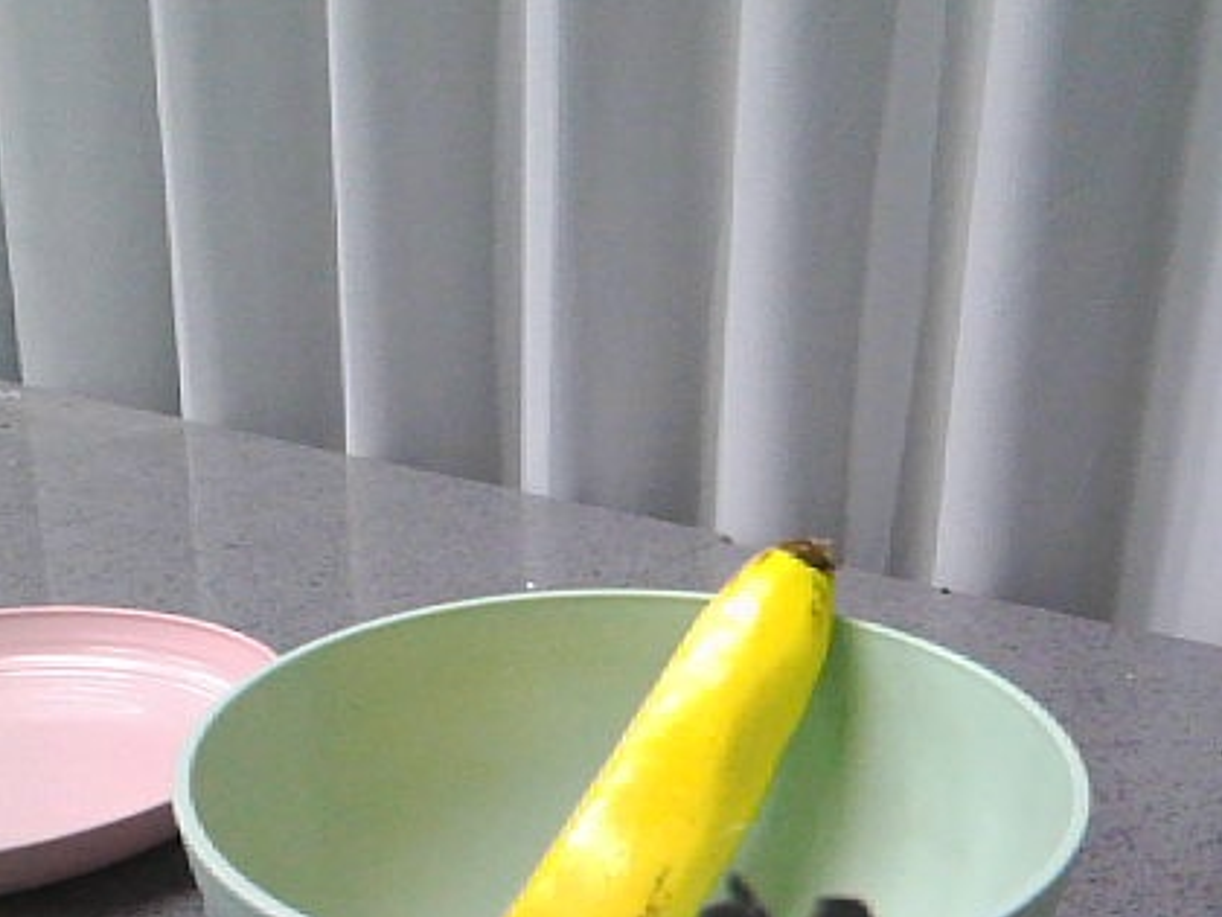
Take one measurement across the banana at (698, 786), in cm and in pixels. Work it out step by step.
Actual size ≈ 3.9 cm
Edges: (624, 737), (752, 822)
Apparent size = √((752 − 624)² + (822 − 737)²) = 154 px
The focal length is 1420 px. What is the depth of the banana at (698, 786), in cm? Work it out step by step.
Depth = focal length × actual size ÷ apparent size = 1420 × 3.9 ÷ 154 = 36.0 cm
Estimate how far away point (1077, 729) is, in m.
0.58
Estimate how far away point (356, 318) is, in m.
0.90
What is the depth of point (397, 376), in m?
0.91
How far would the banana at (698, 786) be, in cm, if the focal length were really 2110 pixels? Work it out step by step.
Depth = focal length × actual size ÷ apparent size = 2110 × 3.9 ÷ 154 = 53.4 cm
